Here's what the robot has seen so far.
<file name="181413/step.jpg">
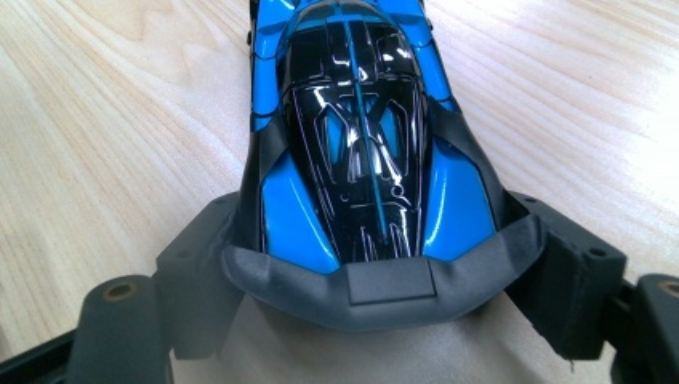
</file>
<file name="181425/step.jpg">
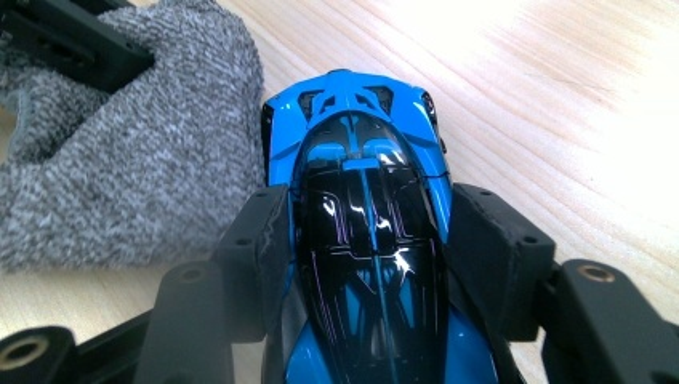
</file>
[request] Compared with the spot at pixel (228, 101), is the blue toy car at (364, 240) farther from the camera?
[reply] no
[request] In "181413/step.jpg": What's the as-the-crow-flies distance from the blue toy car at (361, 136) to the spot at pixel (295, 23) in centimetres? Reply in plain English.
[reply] ~5.2 cm
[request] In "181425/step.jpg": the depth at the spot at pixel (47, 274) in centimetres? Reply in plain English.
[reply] I'd estimate 12.7 cm.
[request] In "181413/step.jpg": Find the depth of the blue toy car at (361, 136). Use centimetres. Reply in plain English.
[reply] The blue toy car at (361, 136) sits about 8.8 cm away.
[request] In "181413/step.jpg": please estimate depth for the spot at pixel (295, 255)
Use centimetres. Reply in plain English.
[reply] Its depth is about 7.6 cm.
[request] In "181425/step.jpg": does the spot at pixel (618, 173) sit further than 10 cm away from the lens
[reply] yes
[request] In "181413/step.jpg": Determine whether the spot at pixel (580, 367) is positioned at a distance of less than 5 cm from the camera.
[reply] no
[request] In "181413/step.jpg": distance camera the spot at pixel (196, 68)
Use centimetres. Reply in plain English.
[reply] Close to 14.8 cm.
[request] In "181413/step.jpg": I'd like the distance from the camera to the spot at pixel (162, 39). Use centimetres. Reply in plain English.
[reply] 15.9 cm, roughly.
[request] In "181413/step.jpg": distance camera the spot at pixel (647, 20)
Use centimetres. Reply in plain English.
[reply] 16.0 cm from the camera.
